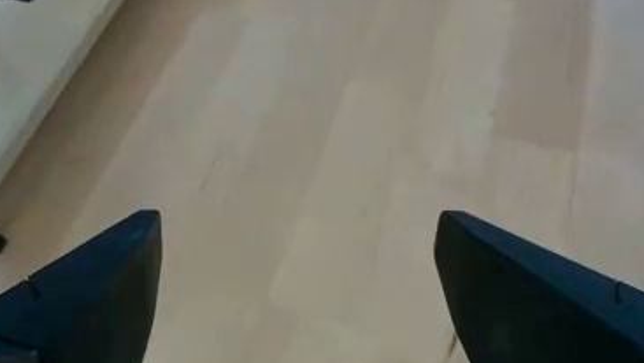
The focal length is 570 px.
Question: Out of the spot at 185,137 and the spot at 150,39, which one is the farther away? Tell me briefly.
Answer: The spot at 150,39 is more distant.

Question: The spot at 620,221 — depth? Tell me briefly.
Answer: 32.1 cm, roughly.

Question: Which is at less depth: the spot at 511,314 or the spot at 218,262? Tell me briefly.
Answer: The nearer one is the spot at 511,314.

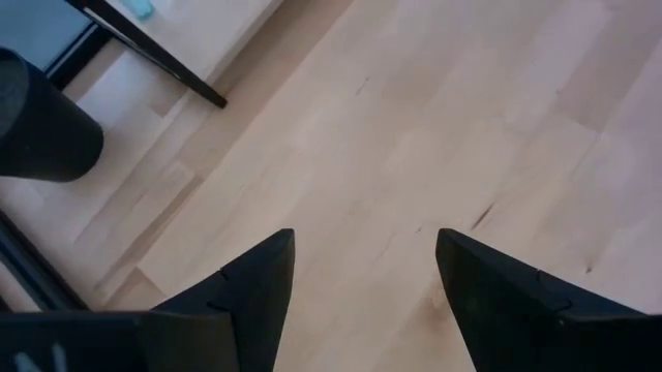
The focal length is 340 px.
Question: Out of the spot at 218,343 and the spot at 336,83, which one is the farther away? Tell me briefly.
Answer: The spot at 336,83 is more distant.

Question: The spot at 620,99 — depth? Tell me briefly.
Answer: 29.9 cm, roughly.

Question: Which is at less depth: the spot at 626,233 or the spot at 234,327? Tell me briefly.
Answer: The nearer one is the spot at 234,327.

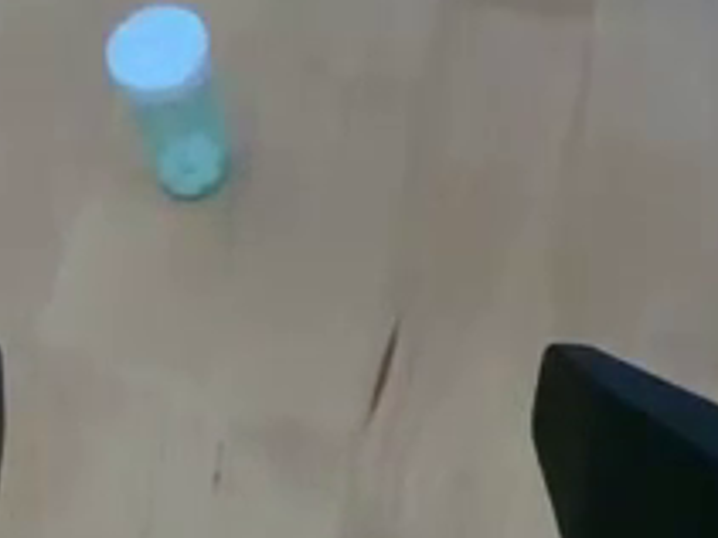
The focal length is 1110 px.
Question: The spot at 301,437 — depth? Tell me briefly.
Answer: 29.5 cm, roughly.

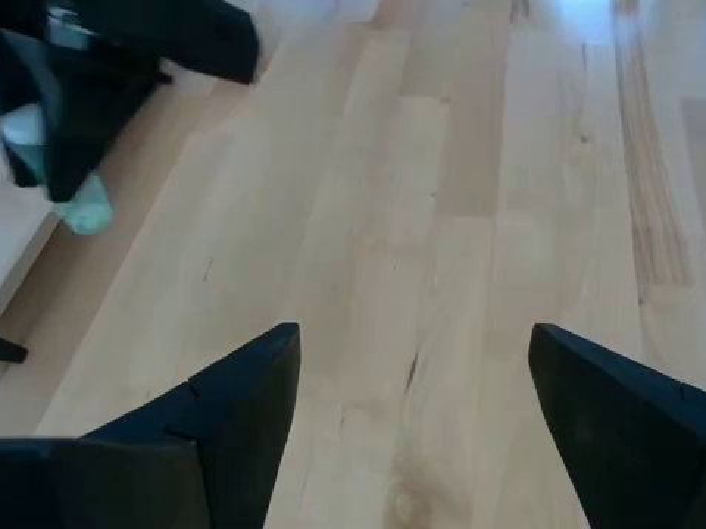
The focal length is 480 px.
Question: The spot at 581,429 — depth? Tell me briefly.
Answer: 8.3 cm, roughly.

